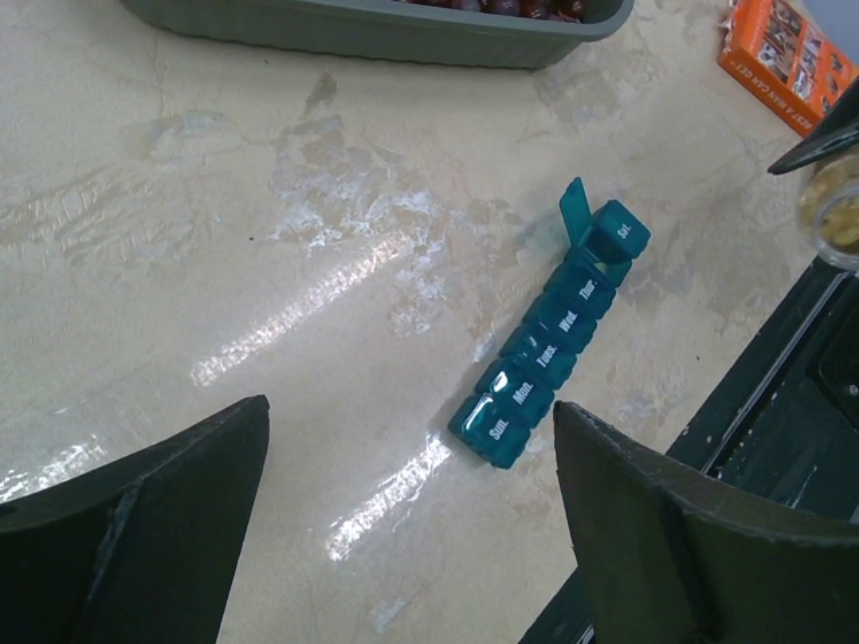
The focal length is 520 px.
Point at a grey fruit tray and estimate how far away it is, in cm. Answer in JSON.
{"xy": [385, 30], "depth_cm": 29.9}
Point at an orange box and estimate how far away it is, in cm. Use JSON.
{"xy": [776, 52], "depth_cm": 47.3}
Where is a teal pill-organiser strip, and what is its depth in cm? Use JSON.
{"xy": [514, 395], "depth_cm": 30.2}
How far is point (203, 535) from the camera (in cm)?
10.5
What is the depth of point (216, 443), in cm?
11.1
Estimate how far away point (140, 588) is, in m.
0.083
